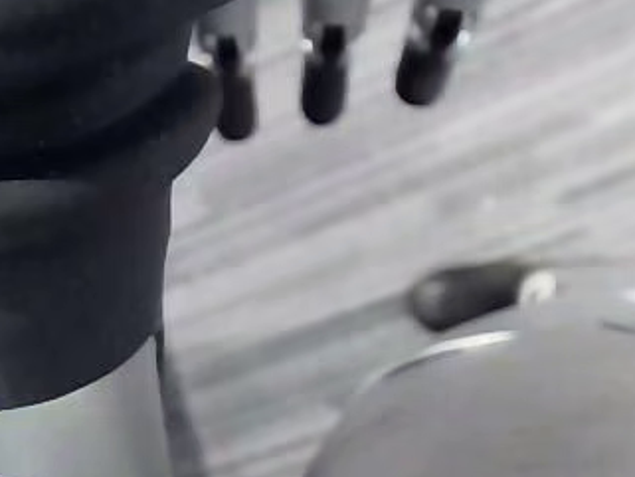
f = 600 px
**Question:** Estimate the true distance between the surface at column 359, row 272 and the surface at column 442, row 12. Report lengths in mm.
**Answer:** 506 mm

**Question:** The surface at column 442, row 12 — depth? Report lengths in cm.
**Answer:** 15.0 cm

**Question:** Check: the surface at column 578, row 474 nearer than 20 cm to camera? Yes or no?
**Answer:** yes

